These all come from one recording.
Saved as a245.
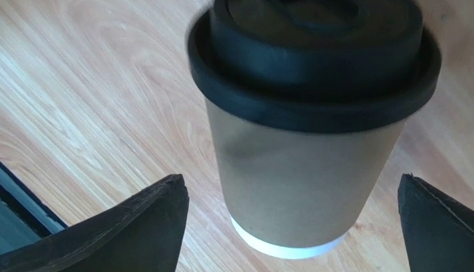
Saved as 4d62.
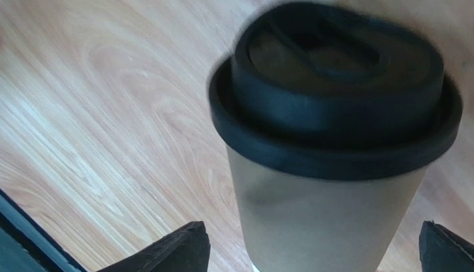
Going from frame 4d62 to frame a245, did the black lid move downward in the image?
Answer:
No.
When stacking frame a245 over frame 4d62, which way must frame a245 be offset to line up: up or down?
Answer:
Down.
